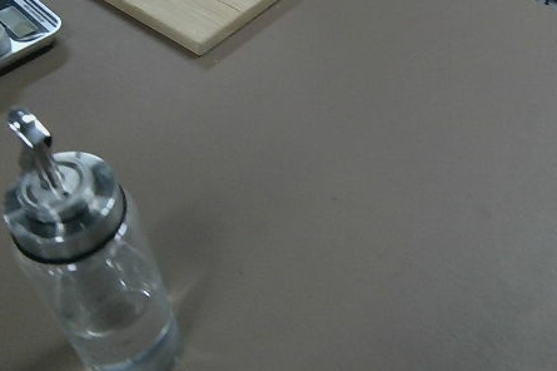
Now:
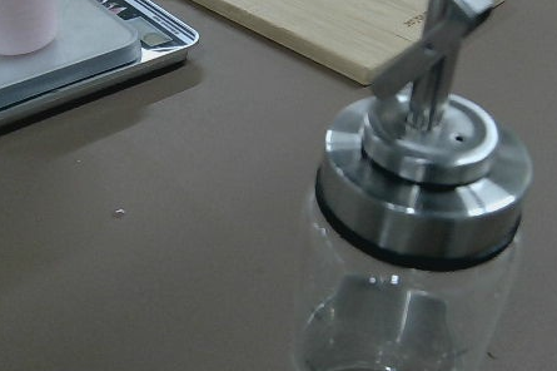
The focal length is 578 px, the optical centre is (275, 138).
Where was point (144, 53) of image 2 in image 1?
[13, 44]
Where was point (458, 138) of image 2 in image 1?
[67, 191]
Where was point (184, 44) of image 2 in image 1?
[47, 32]
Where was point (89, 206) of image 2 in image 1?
out of view
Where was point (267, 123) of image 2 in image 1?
[114, 99]
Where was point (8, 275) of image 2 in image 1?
out of view
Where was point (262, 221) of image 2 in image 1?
hidden
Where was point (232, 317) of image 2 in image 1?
hidden
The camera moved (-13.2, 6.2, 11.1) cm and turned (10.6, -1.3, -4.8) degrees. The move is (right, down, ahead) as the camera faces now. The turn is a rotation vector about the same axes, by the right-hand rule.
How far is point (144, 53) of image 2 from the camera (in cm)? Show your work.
In image 1: (13, 44)
Lens distortion: small
Without the rotation = (13, 44) rotated by (-10.6, 1.3, 4.8) degrees = (37, 132)
Disparity in x = 37 - 144 = -107 px
Pixels from centre = 37 - 275 = -238 px
Depth = (focal length · move right - pixels from centre · move ahead) / disparity = (578 · (-13.2) - (-238) · 11.1) / (-107) = (-7629.6 - (-2641.8)) / (-107) = -4987.8 / (-107) = 46.6 cm
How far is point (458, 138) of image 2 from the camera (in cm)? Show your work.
In image 1: (67, 191)
Lens distortion: small
Without the rotation = (67, 191) rotated by (-10.6, 1.3, 4.8) degrees = (67, 283)
Disparity in x = 67 - 458 = -391 px
Pixels from centre = 67 - 275 = -208 px
Depth = (focal length · move right - pixels from centre · move ahead) / disparity = (578 · (-13.2) - (-208) · 11.1) / (-391) = (-7629.6 - (-2308.8)) / (-391) = -5320.8 / (-391) = 13.6 cm
